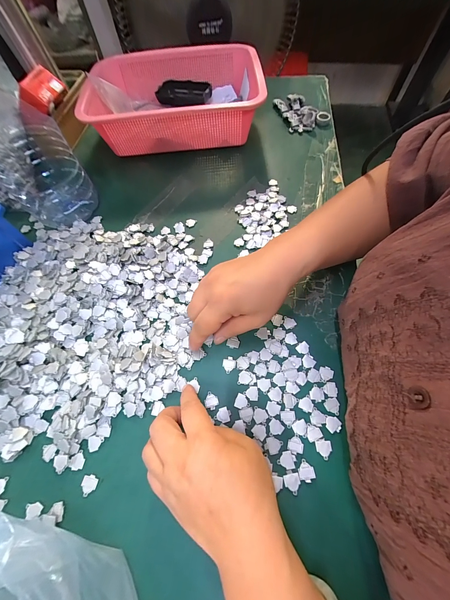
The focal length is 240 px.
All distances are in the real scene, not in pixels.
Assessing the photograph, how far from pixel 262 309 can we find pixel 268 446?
5.13 inches

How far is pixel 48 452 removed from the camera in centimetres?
23.6

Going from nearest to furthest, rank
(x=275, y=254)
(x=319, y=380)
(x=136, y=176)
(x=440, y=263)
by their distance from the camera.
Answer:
(x=440, y=263), (x=275, y=254), (x=319, y=380), (x=136, y=176)

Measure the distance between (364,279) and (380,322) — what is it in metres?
0.046

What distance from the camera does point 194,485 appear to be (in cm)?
16.7

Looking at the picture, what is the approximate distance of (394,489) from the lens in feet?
0.478

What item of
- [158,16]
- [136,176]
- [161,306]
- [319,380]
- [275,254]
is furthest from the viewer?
[158,16]

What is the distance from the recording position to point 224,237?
0.347 meters

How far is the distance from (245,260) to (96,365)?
19.8 cm

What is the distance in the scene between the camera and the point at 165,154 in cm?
43.6

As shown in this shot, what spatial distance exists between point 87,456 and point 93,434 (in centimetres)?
2.0

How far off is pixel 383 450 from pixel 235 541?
4.40 inches

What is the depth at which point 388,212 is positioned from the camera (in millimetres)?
246

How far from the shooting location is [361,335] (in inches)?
8.31

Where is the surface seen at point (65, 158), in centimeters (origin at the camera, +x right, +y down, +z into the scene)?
(-24.0, -21.3, 35.9)

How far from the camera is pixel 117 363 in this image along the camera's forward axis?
26.2 centimetres

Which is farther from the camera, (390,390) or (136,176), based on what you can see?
(136,176)

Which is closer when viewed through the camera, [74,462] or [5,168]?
[74,462]

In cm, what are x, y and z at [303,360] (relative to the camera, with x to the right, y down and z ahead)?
(8.6, 6.6, 26.1)

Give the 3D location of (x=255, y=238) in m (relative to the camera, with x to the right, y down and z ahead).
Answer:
(0.043, -0.088, 0.341)

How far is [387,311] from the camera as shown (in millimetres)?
184

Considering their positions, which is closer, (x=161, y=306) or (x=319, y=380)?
(x=319, y=380)

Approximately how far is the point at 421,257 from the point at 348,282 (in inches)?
5.25
